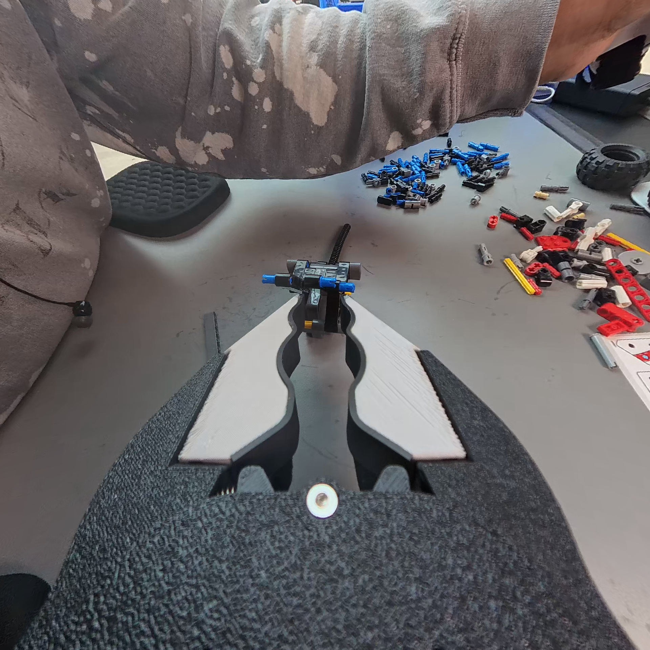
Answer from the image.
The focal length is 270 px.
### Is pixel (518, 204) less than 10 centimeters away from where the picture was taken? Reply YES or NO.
NO

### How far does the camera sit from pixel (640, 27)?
18.0 centimeters

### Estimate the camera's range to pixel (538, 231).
25.2 centimeters

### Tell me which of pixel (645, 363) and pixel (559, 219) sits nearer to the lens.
pixel (645, 363)

